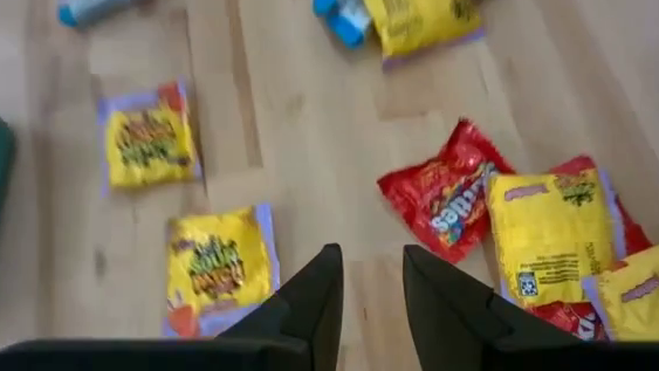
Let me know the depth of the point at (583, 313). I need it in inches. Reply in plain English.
Seen from the camera, the point at (583, 313) lies at a depth of 8.0 in.
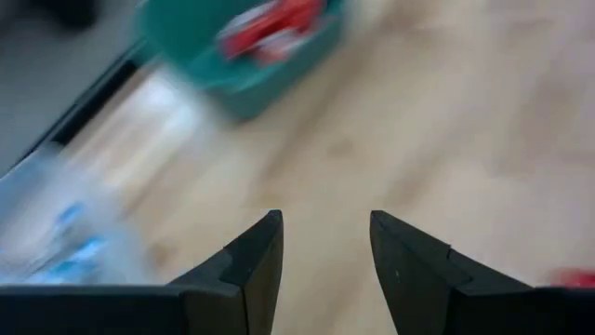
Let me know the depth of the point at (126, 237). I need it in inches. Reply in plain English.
Seen from the camera, the point at (126, 237) lies at a depth of 11.0 in.
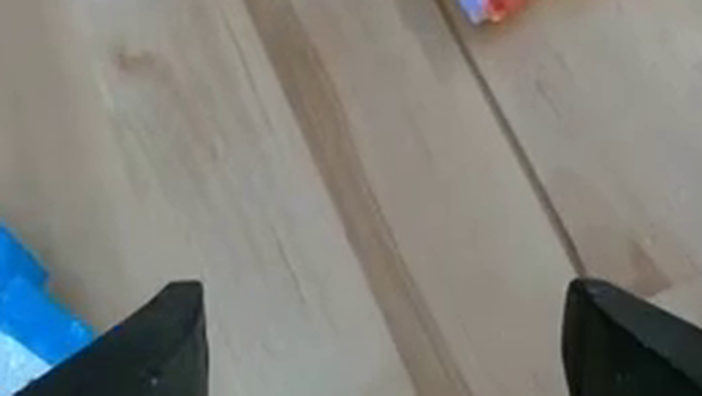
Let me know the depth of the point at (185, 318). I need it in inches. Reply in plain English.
Seen from the camera, the point at (185, 318) lies at a depth of 3.6 in.
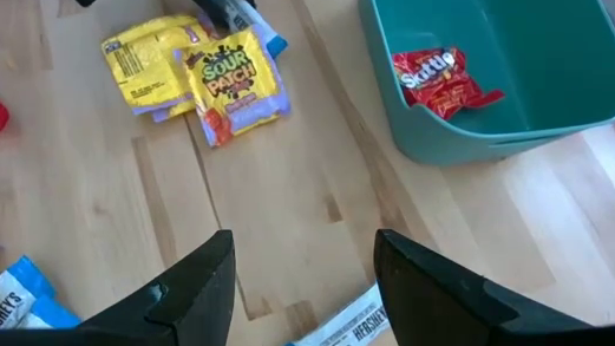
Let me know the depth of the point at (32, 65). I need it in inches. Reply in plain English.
Seen from the camera, the point at (32, 65) lies at a depth of 11.6 in.
